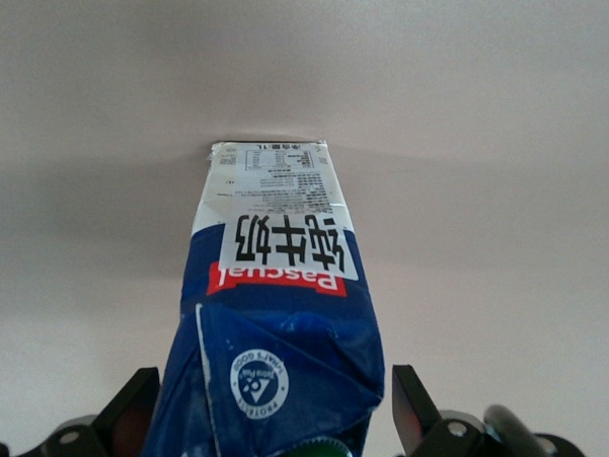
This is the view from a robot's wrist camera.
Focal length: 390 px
[request] Point (402, 145) is how far from the milk at (276, 288)?
[reply] 17.1 cm
[request] Give the depth of the milk at (276, 288) relative to the camera.
[reply] 13.1 cm
[request] How far is point (482, 136) from point (519, 45)?
[reply] 5.7 cm
[request] What is the distance between the camera and point (515, 175)?
[reply] 28.3 cm
